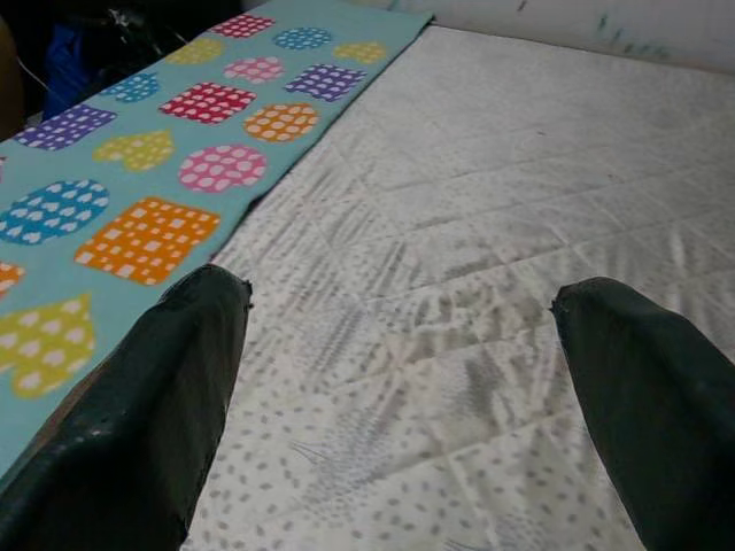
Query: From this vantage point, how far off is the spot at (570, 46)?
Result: 108.7 cm
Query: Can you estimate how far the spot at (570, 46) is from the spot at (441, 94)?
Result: 42.8 cm
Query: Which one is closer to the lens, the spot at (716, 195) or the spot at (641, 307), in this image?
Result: the spot at (641, 307)
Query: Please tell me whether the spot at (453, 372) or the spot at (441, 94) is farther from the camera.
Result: the spot at (441, 94)
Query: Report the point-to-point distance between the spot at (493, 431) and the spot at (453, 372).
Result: 6.7 cm
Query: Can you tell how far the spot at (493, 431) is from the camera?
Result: 42.3 cm
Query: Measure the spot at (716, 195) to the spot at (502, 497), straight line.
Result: 58.2 cm
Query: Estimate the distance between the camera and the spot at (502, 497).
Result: 38.2 cm
